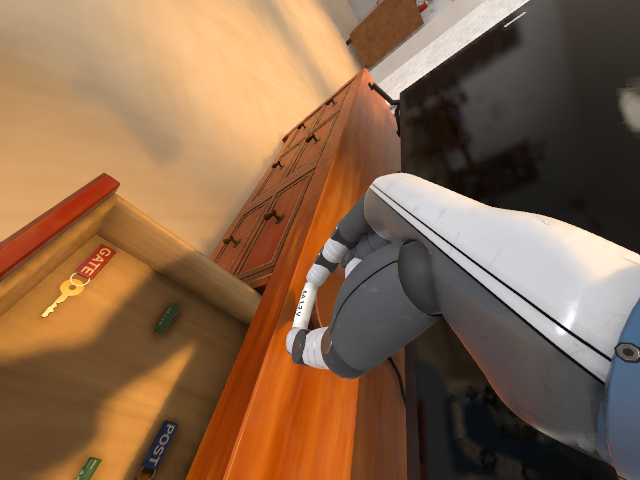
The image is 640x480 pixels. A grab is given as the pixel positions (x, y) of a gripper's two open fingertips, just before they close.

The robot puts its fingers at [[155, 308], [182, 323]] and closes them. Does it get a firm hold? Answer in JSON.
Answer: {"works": true}

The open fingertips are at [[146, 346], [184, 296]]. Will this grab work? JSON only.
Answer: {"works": false, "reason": "blocked"}

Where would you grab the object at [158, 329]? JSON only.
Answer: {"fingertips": [[155, 313], [178, 325]]}

